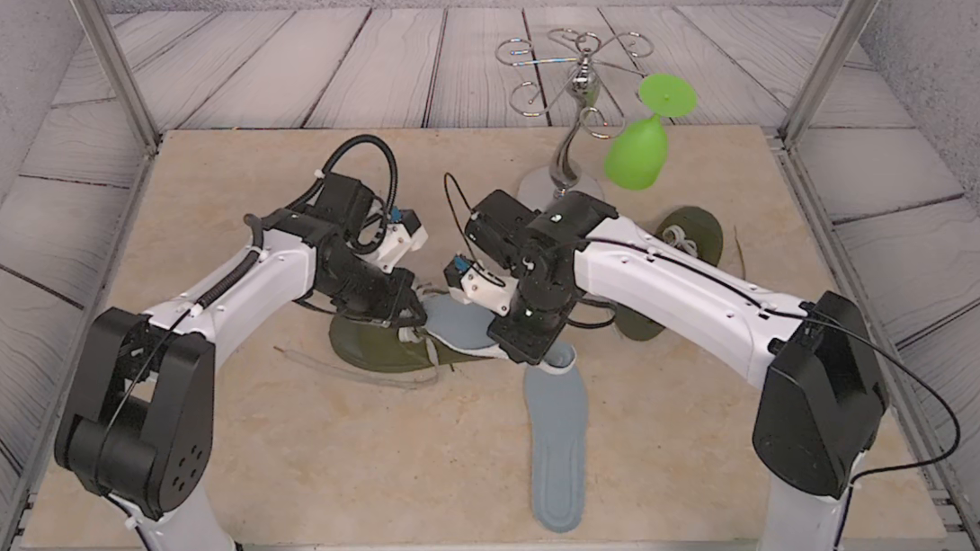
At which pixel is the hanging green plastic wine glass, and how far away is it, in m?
(634, 155), 0.968 m
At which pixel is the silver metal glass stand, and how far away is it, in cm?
(588, 59), 90.1 cm
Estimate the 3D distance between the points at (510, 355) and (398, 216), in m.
0.22
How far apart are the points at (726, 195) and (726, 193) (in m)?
0.004
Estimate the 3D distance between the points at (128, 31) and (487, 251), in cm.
75.5
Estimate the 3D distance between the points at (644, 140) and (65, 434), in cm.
76.6
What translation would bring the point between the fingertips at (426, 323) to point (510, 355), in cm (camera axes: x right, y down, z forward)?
10.1, 2.8, -5.4
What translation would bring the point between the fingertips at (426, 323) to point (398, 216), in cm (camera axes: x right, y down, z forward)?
-3.5, -13.8, -2.1
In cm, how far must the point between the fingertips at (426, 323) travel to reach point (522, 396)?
17.7
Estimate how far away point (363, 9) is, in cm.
108.1
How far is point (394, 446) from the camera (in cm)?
87.7
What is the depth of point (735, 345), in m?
0.51
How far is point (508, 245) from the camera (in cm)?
67.6
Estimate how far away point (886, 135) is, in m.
1.02
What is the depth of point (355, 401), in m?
0.91
